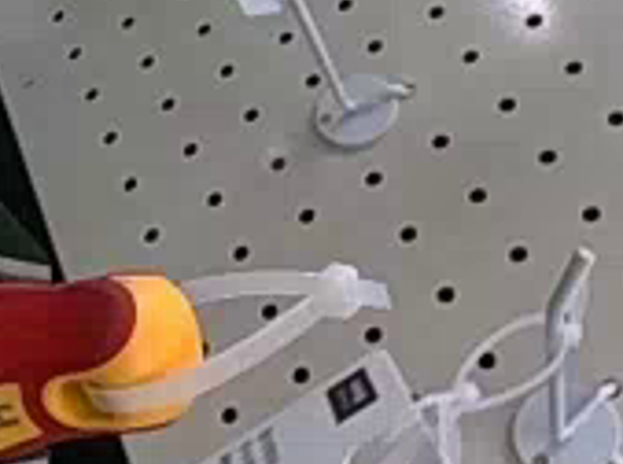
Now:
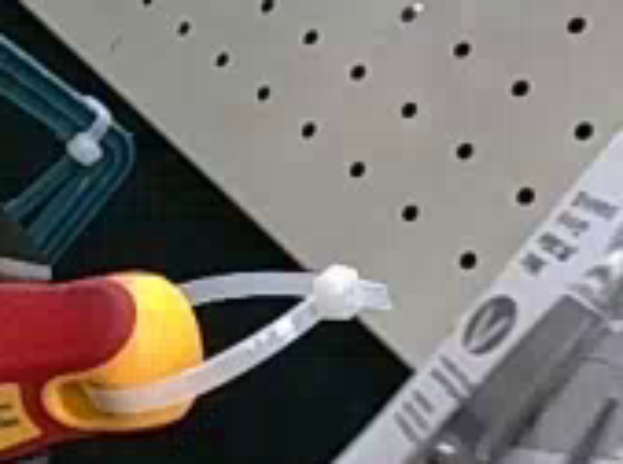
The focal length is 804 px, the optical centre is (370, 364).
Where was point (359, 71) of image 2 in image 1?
[216, 198]
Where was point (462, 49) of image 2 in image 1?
[307, 216]
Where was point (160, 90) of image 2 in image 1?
[47, 143]
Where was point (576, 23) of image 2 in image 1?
[411, 232]
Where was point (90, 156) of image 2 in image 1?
out of view
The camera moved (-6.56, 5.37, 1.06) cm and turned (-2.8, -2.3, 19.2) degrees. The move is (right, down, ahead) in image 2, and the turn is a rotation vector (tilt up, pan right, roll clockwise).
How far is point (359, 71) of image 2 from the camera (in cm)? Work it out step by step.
Match in image 1: (216, 198)
Lens distortion: small
With the camera's turn undone = (216, 198) rotated by (2.8, 2.3, -19.2) degrees = (195, 214)
Parallax in x = 195 - 359 = -164 px
Pixels from centre = 195 - 370 = -175 px
Depth = (focal length * move right - pixels from centre * move ahead) / parallax = (804 * (-6.56) - (-175) * 1.06) / (-164) = (-5274.24 - (-185.5)) / (-164) = -5088.74 / (-164) = 31.0 cm
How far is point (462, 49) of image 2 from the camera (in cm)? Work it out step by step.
Match in image 1: (307, 216)
Lens distortion: small
With the camera's turn undone = (307, 216) rotated by (2.8, 2.3, -19.2) degrees = (286, 200)
Parallax in x = 286 - 462 = -176 px
Pixels from centre = 286 - 370 = -84 px
Depth = (focal length * move right - pixels from centre * move ahead) / parallax = (804 * (-6.56) - (-84) * 1.06) / (-176) = (-5274.24 - (-89.04)) / (-176) = -5185.2 / (-176) = 29.5 cm
